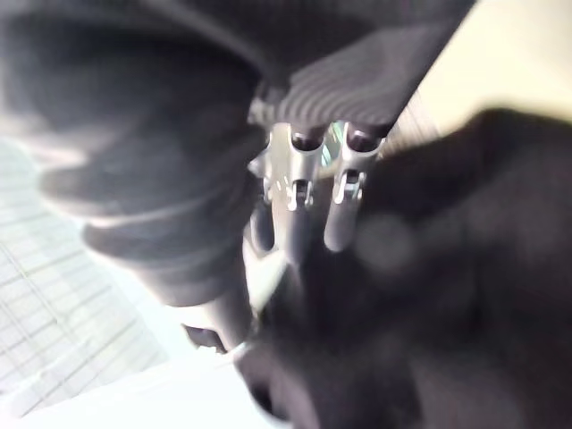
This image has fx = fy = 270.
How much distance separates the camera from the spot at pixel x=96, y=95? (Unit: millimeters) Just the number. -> 38
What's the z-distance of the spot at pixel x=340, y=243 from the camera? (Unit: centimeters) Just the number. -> 14.7
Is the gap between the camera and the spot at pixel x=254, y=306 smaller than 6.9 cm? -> no
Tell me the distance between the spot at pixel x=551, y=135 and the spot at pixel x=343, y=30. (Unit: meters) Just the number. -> 0.229
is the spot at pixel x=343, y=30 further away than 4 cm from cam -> yes
